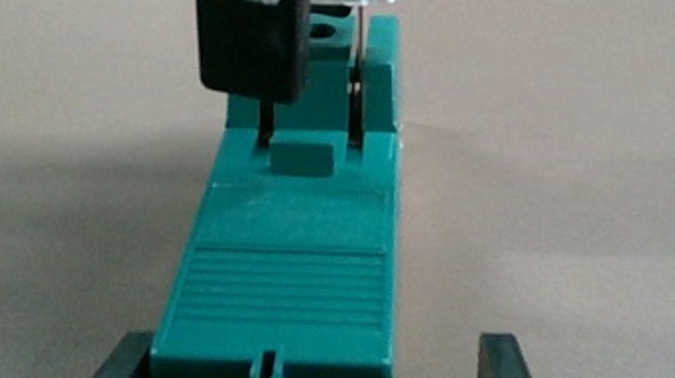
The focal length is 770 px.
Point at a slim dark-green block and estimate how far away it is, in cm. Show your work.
Location: (290, 286)
Edge pixels: (189, 231), (396, 238)
Span in pixels = √((396 - 189)² + (238 - 231)²) = 207 px
Actual span ≈ 4.3 cm
Depth = focal length · actual span / span in pixels = 770 · 4.3 / 207 = 16.0 cm
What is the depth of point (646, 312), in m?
0.180
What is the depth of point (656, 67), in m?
0.279
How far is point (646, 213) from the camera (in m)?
0.210
